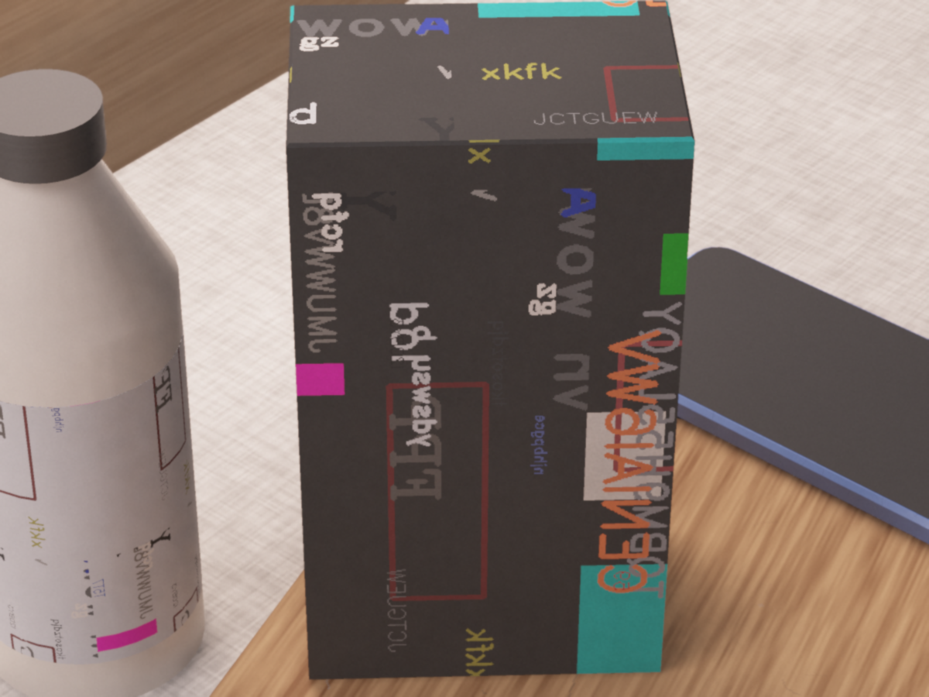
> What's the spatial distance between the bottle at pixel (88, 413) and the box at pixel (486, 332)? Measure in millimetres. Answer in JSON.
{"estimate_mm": 98}
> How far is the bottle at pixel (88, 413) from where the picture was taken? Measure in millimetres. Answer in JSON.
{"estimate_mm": 636}
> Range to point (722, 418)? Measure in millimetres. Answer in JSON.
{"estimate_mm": 773}
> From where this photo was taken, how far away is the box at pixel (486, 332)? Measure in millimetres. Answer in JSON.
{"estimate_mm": 629}
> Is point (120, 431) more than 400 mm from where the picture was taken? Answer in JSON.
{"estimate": true}
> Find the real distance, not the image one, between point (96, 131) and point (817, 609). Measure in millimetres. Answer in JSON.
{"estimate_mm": 242}
